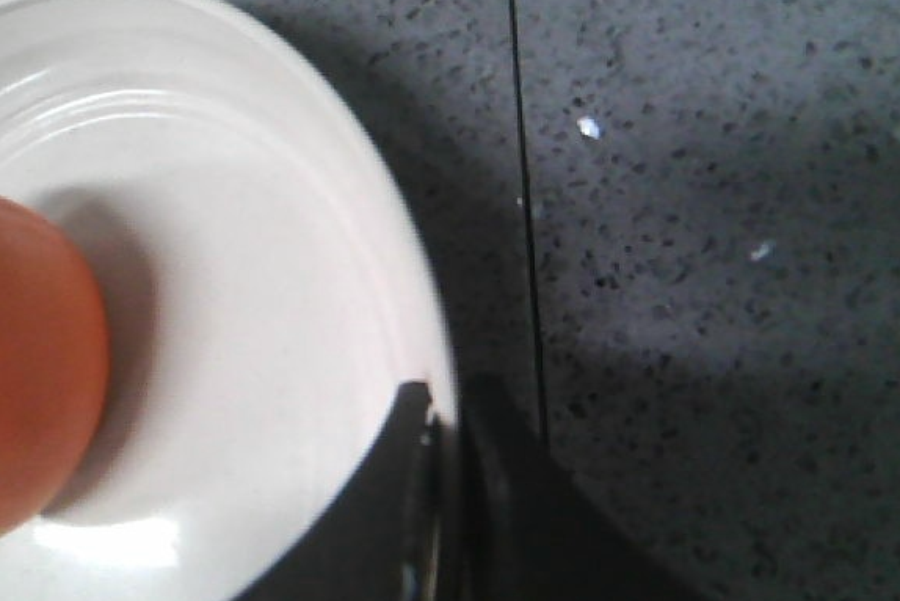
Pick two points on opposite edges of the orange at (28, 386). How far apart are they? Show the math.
Actual size ≈ 5.8 cm
Endpoints: (28, 211), (28, 518)
Apparent size = 518 - 211 = 307 px
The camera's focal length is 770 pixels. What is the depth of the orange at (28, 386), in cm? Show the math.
Depth = focal length · actual size / apparent size = 770 · 5.8 / 307 = 14.5 cm
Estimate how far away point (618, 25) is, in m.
0.154
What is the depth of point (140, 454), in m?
0.154
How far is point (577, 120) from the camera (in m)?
0.153
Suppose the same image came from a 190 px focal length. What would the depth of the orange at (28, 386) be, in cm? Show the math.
Depth = focal length · actual size / apparent size = 190 · 5.8 / 307 = 3.6 cm
